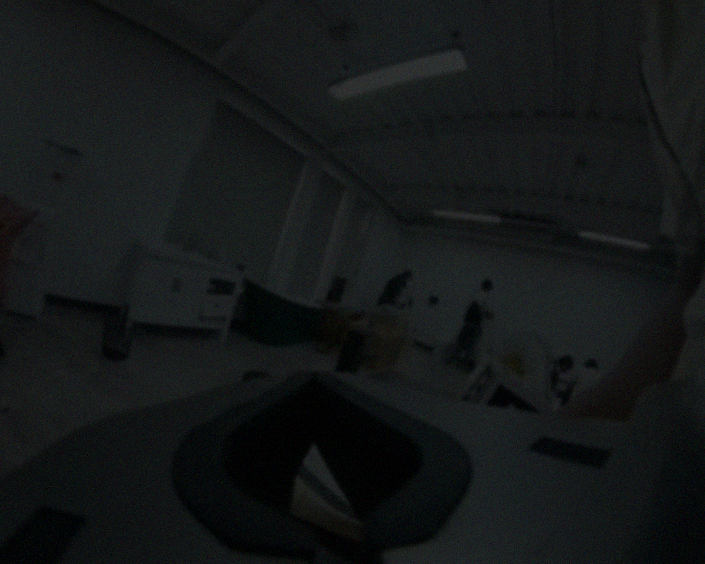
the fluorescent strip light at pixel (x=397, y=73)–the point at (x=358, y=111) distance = 4.1 ft
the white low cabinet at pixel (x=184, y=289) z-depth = 6.3 ft
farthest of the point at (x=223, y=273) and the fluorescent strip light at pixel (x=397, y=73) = the point at (x=223, y=273)
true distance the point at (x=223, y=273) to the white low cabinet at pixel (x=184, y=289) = 1.4 ft
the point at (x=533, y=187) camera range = 10.1 ft
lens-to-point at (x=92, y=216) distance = 4.6 ft
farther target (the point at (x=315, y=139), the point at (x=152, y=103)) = the point at (x=315, y=139)
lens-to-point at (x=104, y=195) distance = 4.7 ft
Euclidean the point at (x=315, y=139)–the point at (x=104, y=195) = 8.9 ft
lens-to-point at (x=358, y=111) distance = 8.4 ft
